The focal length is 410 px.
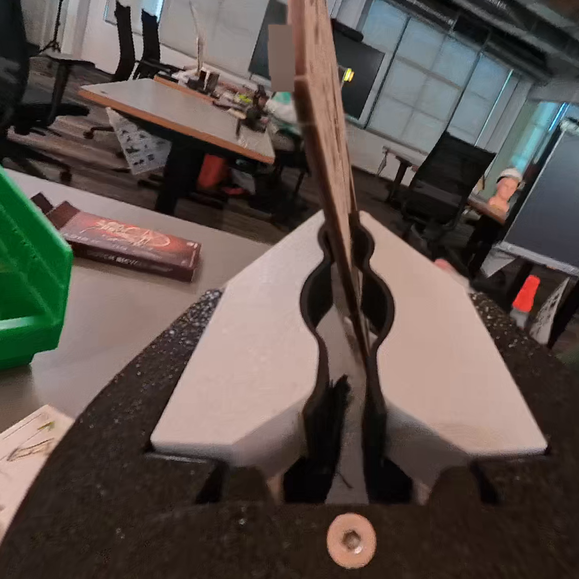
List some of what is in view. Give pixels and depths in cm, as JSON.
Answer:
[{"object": "wooden sheet", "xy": [315, 61], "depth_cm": 7.3}]

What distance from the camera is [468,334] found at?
0.081m

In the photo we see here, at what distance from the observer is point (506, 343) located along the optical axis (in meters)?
0.078

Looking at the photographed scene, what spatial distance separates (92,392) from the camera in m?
0.360

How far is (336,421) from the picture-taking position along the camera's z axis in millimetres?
393

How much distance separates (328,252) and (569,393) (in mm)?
64

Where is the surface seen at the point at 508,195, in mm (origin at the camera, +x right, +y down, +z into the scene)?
(1922, -826, 3276)

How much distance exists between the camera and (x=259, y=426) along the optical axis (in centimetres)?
7.0

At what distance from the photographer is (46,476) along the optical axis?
0.068 m

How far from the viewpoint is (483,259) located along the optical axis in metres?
3.319

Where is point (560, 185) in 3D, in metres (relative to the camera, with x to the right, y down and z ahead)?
(0.607, -0.233, 0.817)

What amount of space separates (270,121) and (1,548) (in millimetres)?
3346

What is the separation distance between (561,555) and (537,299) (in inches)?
114.65

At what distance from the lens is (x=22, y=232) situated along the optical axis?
0.378 m
